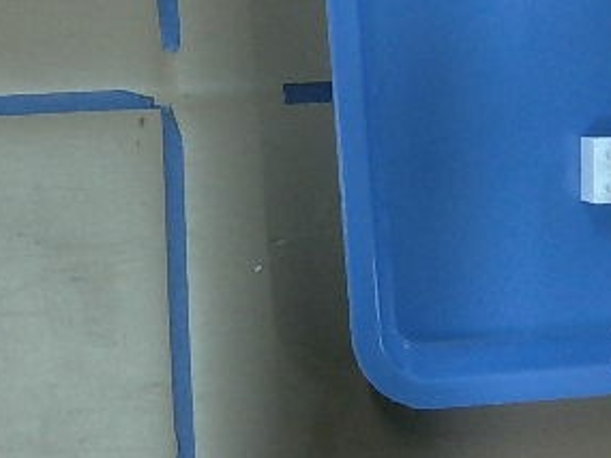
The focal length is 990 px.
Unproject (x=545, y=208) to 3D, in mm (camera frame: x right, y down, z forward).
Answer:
(121, -11, 508)

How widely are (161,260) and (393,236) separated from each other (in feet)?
0.386

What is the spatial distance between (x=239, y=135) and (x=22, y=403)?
0.575 feet

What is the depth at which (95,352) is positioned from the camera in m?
0.507

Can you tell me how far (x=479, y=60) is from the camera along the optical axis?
497 mm

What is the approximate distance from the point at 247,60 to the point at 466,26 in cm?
11.1

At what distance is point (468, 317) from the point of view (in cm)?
51.4

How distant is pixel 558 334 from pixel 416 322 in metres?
0.073

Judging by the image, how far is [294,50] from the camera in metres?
0.493

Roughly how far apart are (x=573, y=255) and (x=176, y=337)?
205 mm

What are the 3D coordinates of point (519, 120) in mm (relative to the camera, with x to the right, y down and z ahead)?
(108, -55, 502)

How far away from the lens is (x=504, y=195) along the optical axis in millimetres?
506

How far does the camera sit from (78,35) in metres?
0.486

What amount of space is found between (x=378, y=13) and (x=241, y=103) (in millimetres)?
82

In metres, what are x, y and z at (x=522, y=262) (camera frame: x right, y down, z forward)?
(0.110, 0.017, 0.511)

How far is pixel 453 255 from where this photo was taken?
50.9 cm

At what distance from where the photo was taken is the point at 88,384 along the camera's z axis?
1.669 feet

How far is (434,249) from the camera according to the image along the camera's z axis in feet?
1.667
